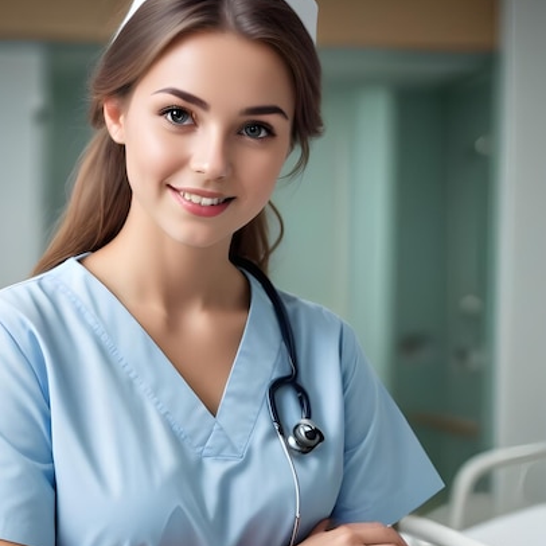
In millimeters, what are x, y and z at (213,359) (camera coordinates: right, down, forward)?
(-63, 91, 1031)

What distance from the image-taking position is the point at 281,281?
3.87 meters

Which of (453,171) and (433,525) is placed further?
(453,171)

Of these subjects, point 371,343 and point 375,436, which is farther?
point 371,343

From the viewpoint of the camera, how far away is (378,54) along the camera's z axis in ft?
12.5

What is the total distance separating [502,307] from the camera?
3.77 metres

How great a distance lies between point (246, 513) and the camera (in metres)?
0.91

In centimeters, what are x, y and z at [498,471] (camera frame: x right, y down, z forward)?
(85, 75, 374)

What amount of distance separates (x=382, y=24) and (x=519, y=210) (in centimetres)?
87

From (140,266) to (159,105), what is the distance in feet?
0.59

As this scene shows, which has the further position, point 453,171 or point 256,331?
point 453,171

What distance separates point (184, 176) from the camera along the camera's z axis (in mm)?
929

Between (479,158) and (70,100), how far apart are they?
5.18 ft

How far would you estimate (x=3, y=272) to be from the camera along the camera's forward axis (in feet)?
11.7

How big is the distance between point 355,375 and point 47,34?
112 inches

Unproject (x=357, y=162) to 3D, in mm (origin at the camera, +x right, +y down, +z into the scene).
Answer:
(325, -429, 3872)

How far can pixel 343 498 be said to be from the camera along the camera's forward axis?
3.42 feet

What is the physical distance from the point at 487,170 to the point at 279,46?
302 centimetres

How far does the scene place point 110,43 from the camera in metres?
1.04

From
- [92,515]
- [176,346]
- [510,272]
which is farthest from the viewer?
[510,272]

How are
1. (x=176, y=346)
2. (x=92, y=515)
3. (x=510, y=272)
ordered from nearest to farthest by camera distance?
(x=92, y=515) < (x=176, y=346) < (x=510, y=272)

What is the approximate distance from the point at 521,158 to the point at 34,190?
1.81 metres

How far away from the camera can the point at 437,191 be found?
3930 mm
